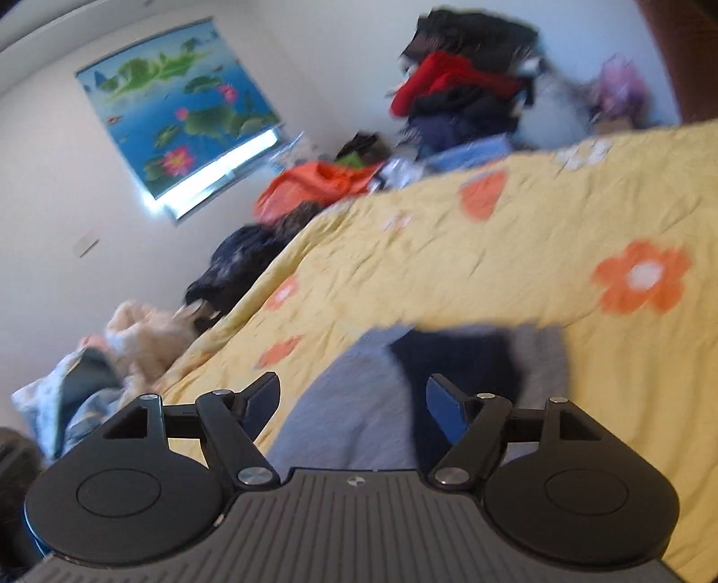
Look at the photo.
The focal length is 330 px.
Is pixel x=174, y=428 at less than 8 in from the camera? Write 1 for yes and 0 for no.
1
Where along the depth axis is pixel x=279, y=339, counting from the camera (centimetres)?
49.0 cm
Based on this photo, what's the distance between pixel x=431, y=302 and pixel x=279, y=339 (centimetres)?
24.2 cm
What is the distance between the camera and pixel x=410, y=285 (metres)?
0.413 m
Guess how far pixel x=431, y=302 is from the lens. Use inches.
14.3 in
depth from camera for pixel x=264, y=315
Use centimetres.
62.8 cm
